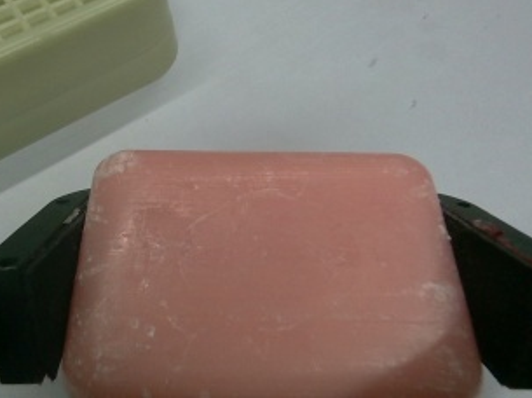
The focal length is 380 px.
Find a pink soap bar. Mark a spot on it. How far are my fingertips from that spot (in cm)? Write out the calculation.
Where the fingertips would meet: pixel (250, 213), depth ≈ 11.4 cm
Pink soap bar: pixel (267, 287), depth ≈ 6.5 cm
Ahead = object depth − fingertip depth = 6.5 − 11.4 = -4.9 cm
Right of the fingertips ≈ -0.1 cm
Down from the fingertips ≈ 0.9 cm
Straight-line distance = √(ahead² + right² + down²) = √((-4.9)² + (-0.1)² + 0.9²) = 5.0 cm
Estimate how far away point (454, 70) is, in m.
0.142
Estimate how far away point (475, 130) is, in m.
0.130
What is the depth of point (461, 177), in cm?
12.2
